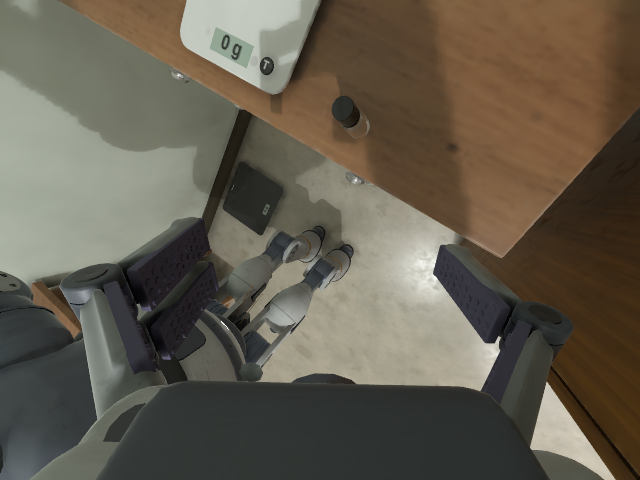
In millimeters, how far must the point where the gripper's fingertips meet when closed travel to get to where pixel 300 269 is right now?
1206

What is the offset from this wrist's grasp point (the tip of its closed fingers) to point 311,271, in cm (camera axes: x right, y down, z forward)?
(-3.0, 9.4, 66.7)

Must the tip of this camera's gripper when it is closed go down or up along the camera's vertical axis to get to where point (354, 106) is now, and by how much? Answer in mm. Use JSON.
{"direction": "up", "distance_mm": 123}

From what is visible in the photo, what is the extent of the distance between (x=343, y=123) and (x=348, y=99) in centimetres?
2.0

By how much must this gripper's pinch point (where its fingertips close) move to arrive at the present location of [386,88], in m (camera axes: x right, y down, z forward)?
(0.068, -0.168, 0.125)

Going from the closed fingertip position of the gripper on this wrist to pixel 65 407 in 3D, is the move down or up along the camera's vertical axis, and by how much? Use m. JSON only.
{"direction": "down", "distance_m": 0.161}

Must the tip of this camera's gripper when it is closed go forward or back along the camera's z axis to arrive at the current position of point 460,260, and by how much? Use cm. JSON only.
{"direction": "back", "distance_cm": 2.0}

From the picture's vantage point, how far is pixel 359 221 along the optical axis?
45.77 inches

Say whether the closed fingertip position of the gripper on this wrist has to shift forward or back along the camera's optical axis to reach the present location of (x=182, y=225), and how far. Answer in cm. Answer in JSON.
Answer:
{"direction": "back", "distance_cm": 2.1}

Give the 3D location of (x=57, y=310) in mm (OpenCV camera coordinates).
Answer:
(-852, 229, 795)

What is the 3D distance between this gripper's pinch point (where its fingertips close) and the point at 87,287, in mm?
93

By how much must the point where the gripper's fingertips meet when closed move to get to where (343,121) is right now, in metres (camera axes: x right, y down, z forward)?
(0.019, -0.112, 0.080)

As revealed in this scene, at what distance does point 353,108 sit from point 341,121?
0.046 feet

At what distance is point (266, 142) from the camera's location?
1254mm

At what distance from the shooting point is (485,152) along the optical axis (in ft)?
0.78

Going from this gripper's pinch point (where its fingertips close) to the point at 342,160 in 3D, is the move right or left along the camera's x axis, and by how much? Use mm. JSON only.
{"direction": "right", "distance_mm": 24}

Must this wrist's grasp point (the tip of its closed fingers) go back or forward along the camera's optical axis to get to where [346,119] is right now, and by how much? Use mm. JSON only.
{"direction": "forward", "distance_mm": 77}

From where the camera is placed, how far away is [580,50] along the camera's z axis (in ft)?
0.66

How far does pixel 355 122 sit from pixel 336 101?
0.090ft

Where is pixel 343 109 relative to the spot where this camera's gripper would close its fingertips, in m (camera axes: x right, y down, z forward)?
(0.018, -0.120, 0.075)
